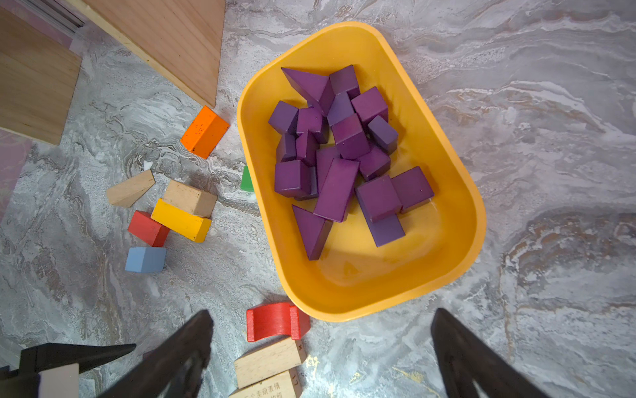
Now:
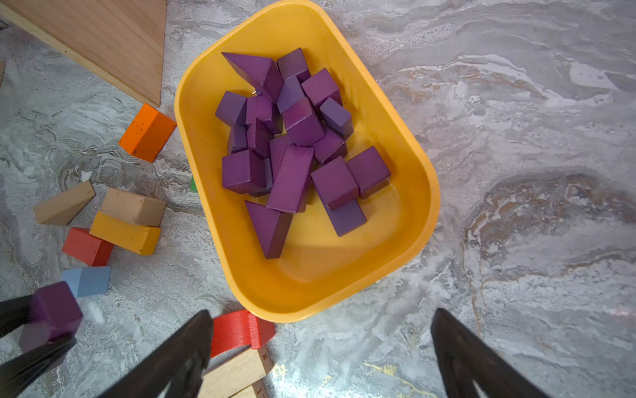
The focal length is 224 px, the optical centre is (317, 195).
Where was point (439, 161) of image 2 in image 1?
[482, 184]
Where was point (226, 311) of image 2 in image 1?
[267, 302]
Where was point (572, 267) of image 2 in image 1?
[616, 306]
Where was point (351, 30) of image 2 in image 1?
[401, 47]
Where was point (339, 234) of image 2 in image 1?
[377, 244]
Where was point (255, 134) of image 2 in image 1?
[306, 145]
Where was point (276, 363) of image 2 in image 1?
[310, 354]
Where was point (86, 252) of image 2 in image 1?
[147, 233]
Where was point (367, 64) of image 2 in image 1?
[416, 83]
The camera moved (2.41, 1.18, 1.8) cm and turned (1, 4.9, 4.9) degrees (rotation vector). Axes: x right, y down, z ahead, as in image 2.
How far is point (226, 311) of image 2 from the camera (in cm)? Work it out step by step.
Match in image 1: (267, 302)
Lens distortion: small, but non-square pixels can throw off triangulation
Depth by eye ≈ 22.9 cm
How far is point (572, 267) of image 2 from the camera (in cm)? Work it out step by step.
Match in image 1: (616, 306)
Lens distortion: small, but non-square pixels can throw off triangulation
Depth by eye ≈ 17.0 cm
